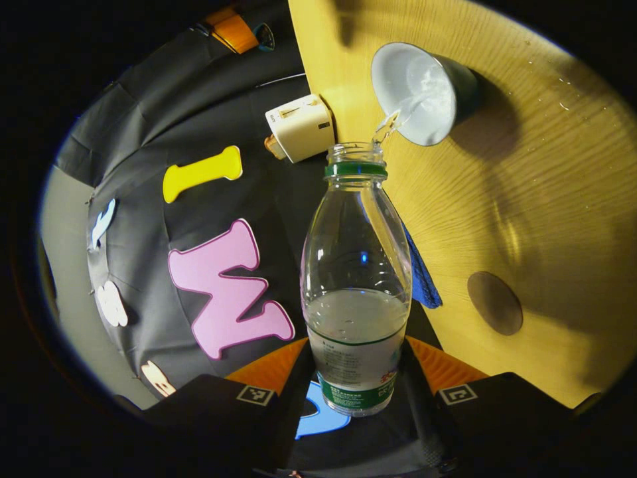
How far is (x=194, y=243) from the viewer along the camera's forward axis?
0.552m

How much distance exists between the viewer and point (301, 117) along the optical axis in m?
0.438

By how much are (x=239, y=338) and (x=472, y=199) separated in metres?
0.576

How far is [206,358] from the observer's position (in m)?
0.466

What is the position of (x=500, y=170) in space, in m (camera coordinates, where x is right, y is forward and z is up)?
(0.122, 0.101, 0.056)

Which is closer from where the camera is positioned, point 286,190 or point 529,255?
point 529,255

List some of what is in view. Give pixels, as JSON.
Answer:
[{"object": "desk", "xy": [563, 198]}, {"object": "towel", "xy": [422, 278]}]

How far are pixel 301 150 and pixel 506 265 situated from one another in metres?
0.563

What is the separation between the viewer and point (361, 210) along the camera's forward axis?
92 millimetres

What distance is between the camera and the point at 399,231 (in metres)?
0.096

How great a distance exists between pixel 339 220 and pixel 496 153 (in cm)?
12.1

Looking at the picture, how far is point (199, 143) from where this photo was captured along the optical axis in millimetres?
644

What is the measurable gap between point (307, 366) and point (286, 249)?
0.441 metres

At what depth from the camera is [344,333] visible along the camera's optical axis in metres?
0.092

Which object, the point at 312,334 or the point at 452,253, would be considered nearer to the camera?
the point at 312,334

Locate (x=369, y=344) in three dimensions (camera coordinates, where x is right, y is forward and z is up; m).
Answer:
(0.022, 0.090, -0.058)

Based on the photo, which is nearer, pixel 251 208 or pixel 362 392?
pixel 362 392

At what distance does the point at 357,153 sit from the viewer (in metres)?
0.093
